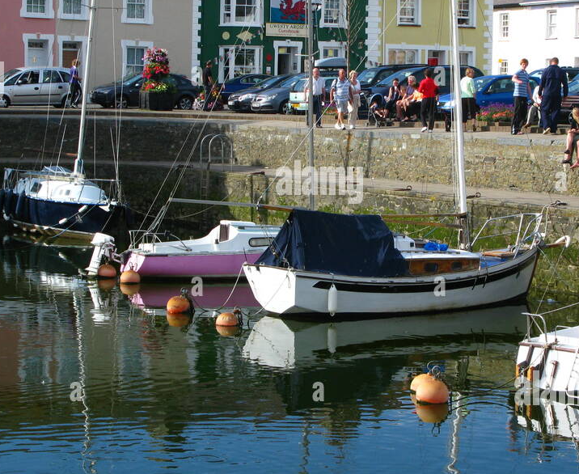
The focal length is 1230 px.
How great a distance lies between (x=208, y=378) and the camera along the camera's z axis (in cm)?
1737

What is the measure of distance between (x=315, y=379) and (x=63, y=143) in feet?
63.3

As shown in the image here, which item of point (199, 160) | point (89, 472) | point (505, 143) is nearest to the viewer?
point (89, 472)

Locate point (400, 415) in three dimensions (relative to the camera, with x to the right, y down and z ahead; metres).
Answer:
(1.42, 2.28, 15.72)

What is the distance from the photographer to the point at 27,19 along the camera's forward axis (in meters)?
45.3

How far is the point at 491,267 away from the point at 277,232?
450 centimetres

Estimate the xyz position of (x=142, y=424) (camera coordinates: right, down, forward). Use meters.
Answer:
(-1.79, 2.28, 15.05)

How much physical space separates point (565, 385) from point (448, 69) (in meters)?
23.2

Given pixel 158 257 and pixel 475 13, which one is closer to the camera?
pixel 158 257

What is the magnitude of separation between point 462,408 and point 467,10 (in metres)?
37.5

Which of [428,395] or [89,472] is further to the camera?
[428,395]

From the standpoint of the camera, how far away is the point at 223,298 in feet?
77.4

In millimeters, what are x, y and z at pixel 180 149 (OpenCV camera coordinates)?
(-3022, -2440, 34210)

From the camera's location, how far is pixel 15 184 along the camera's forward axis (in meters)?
31.7

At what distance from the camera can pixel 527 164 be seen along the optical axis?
25820mm

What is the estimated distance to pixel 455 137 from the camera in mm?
23966

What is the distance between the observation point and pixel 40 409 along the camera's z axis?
1562cm

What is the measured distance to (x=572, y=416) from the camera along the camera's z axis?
50.8 ft

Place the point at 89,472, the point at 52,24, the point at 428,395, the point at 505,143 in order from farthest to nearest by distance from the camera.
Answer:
the point at 52,24, the point at 505,143, the point at 428,395, the point at 89,472

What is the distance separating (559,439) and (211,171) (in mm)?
18740

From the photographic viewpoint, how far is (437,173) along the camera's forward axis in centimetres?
2792

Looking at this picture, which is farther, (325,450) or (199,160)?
(199,160)

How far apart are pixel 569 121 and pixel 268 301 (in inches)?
460
